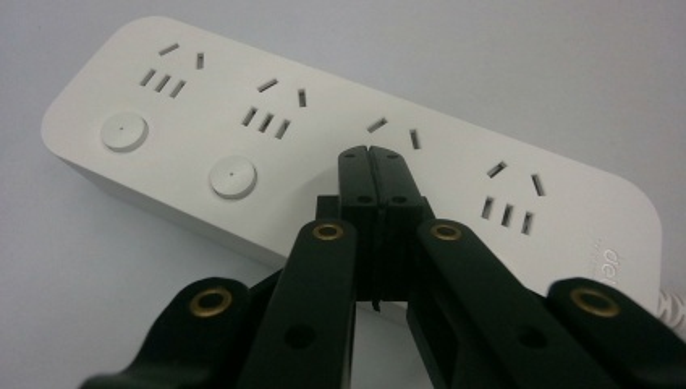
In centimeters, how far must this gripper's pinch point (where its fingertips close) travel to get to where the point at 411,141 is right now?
2.7

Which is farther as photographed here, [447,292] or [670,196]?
[670,196]

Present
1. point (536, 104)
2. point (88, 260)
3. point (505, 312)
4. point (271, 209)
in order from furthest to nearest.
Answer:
point (536, 104) → point (88, 260) → point (271, 209) → point (505, 312)

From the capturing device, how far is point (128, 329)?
0.124m

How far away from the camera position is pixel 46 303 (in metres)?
0.127

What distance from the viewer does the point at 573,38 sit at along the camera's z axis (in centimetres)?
17.9

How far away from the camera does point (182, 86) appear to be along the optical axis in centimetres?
13.0

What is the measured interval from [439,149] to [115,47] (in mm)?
128

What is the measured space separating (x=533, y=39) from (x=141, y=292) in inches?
8.35

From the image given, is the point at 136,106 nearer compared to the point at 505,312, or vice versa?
the point at 505,312

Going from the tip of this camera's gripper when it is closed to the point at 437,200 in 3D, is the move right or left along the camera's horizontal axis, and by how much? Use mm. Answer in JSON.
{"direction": "right", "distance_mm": 26}

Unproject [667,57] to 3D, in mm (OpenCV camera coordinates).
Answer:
(161, -68, 173)

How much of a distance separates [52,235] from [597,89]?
24.6 centimetres

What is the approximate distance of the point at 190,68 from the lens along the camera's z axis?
131 millimetres

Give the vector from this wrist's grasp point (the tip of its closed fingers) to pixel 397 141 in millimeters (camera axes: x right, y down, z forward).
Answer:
(14, -13, 13)

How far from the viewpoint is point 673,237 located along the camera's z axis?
138mm

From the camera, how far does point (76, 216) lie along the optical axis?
0.140 m

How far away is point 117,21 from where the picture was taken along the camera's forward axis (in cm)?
18.2

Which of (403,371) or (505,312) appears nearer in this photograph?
(505,312)

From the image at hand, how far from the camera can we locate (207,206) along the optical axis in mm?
111

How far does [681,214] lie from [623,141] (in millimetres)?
37

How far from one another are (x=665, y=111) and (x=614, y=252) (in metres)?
0.103

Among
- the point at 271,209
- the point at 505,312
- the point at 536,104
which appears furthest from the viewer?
the point at 536,104

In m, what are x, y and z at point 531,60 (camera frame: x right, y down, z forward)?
(0.093, -0.066, 0.173)

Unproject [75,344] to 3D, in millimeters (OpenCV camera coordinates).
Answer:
(-94, 52, 122)

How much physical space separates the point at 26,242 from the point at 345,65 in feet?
0.501

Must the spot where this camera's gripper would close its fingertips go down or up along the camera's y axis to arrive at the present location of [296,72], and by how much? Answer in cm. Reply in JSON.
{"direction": "up", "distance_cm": 4.1}
